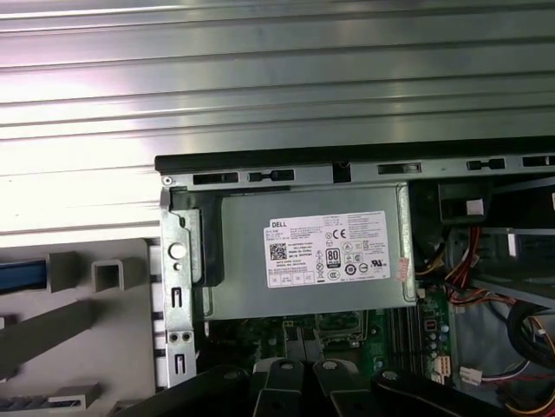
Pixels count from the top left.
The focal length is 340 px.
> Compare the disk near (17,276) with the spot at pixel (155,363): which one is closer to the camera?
The disk near (17,276)
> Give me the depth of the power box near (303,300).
0.214 metres
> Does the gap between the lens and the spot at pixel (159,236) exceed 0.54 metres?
No
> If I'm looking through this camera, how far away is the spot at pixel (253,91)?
0.379 metres
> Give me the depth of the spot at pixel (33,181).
0.370 metres
